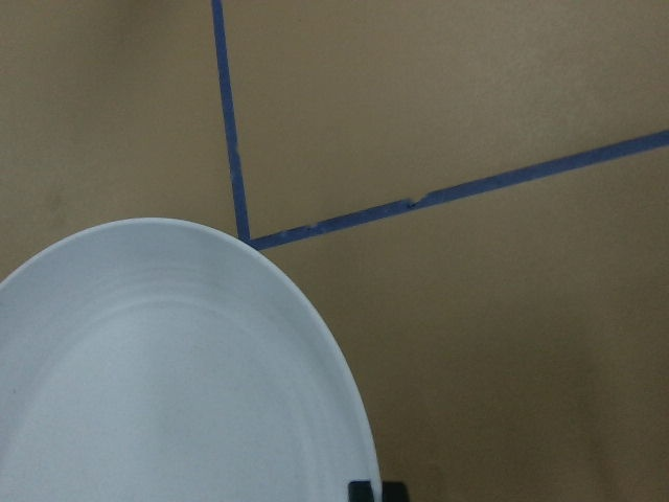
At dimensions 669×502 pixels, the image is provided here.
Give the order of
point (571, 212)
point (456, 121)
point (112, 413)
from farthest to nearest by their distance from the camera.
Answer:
point (456, 121) > point (571, 212) > point (112, 413)

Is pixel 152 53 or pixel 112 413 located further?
pixel 152 53

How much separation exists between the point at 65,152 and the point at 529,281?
1.361 feet

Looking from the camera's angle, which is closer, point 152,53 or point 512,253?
point 512,253

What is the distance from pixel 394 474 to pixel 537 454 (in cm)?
8.4

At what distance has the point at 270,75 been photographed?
0.400 metres

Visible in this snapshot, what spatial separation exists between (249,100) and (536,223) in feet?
0.799

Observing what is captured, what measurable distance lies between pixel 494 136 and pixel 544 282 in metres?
0.105

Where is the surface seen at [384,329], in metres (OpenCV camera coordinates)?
(0.032, 0.053, 0.319)

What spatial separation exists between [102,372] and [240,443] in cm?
6.9

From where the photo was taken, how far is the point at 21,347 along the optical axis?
21.7 cm

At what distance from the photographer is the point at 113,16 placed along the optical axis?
1.566 ft

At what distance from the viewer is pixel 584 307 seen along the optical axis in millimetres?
287

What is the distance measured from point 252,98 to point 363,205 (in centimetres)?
13.9

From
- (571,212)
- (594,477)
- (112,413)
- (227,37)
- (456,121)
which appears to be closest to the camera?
(112,413)

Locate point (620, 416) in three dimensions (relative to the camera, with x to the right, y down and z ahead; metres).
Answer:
(0.159, 0.093, 0.269)

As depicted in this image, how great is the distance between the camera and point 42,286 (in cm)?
21.1

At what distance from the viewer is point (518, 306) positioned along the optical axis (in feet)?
0.979

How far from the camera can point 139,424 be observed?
20.3 centimetres

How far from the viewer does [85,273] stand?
0.212 meters

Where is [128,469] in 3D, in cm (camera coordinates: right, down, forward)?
(-8.6, 9.1, 19.9)

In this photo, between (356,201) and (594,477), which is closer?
(594,477)

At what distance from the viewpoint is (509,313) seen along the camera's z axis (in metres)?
0.299
